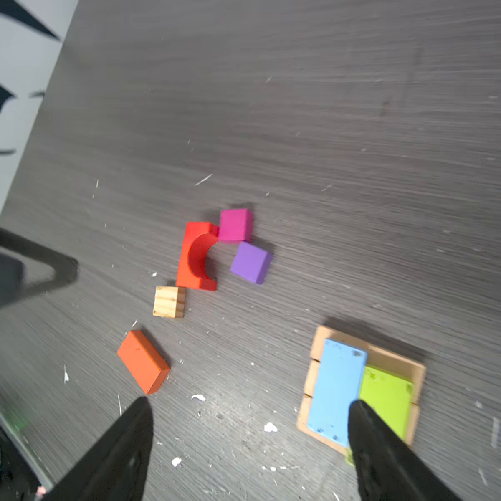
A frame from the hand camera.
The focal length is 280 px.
Prompt: Give the along-axis distance from the fingertip plane to the lime block at (384, 396). Tell me briefly.
Response: 6cm.

Prompt: Which way is the lime block at (384, 396) from the fingertips, left or right, and how far? Tell me briefly.
Response: Roughly 9cm to the right for the lime block at (384, 396).

